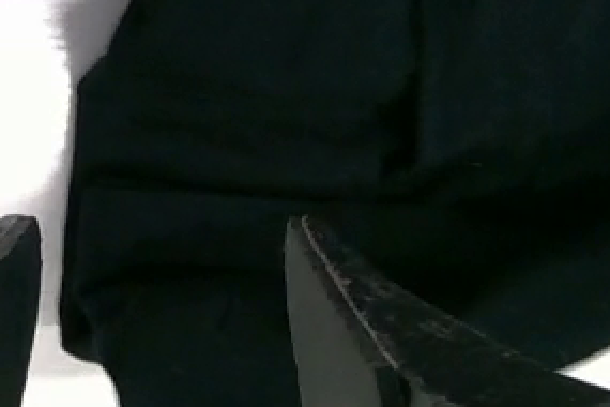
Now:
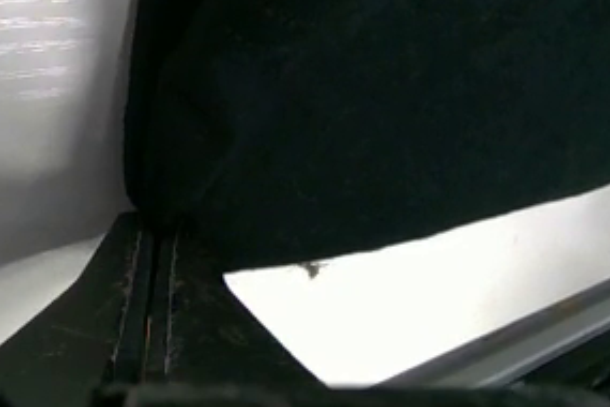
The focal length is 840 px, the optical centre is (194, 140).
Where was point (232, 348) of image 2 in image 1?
on the gripper
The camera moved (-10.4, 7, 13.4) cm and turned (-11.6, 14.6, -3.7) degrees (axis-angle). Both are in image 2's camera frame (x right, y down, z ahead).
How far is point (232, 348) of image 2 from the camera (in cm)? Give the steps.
In image 1: it moves with the camera, so can't triangulate
Estimated depth: about 8.7 cm
